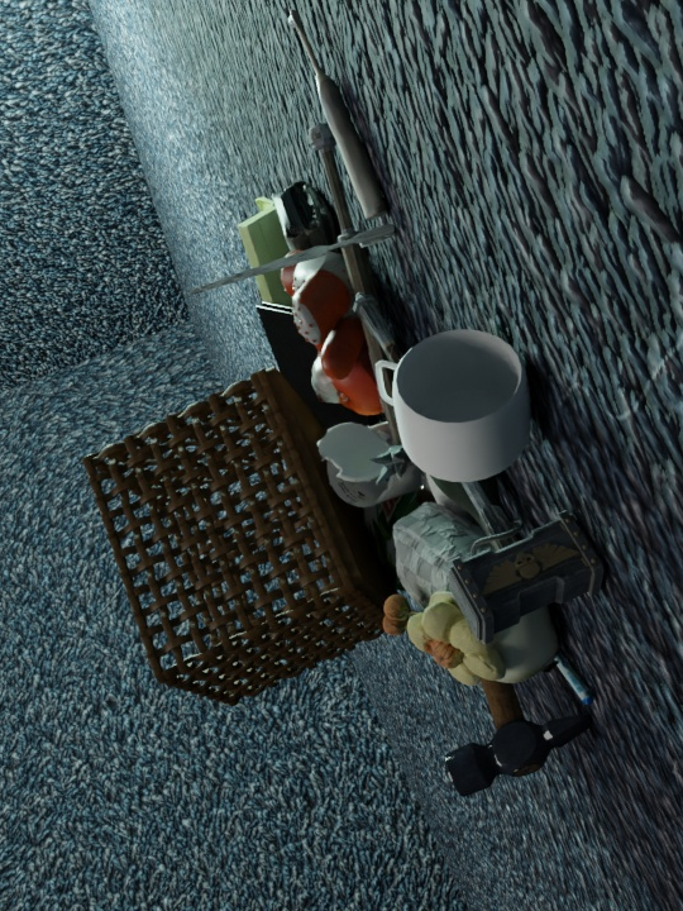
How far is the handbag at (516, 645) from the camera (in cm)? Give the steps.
Opposite edges: (395, 524), (526, 679)
Physical size ≈ 17.7 cm
Apparent size = √((526 − 395)² + (679 − 524)²) = 203 px
Focal length ≈ 1160 px
Depth = focal length × physical size ÷ apparent size = 1160 × 17.7 ÷ 203 = 101.1 cm
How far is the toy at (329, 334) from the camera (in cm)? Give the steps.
Opposite edges: (313, 258), (360, 414)
Physical size ≈ 15.9 cm
Apparent size = √((360 − 313)² + (414 − 258)²) = 163 px
Depth = focal length × physical size ÷ apparent size = 1160 × 15.9 ÷ 163 = 113.2 cm
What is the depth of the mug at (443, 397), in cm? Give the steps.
Opposite edges: (379, 394), (529, 394)
Physical size ≈ 10.6 cm
Apparent size = 529 − 379 = 150 px
Depth = focal length × physical size ÷ apparent size = 1160 × 10.6 ÷ 150 = 82.0 cm
